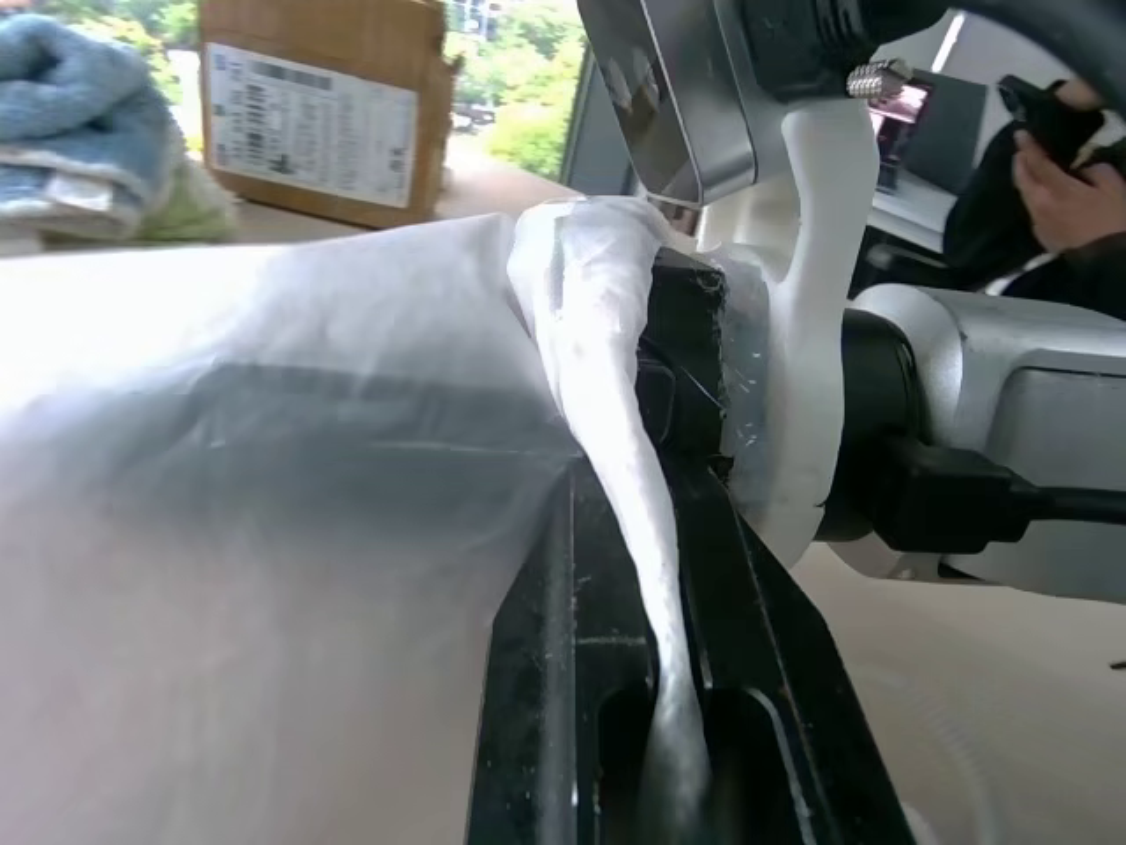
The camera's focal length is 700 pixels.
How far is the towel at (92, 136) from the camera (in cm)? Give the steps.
Actual span ≈ 8.3 cm
Edge pixels: (92, 37), (92, 236)
Span in the image = 236 - 37 = 199 px
Distance = focal length × actual span / span in the image = 700 × 8.3 / 199 = 29.2 cm
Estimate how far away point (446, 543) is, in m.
0.092
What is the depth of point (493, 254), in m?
0.096
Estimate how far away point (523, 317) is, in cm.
9.1
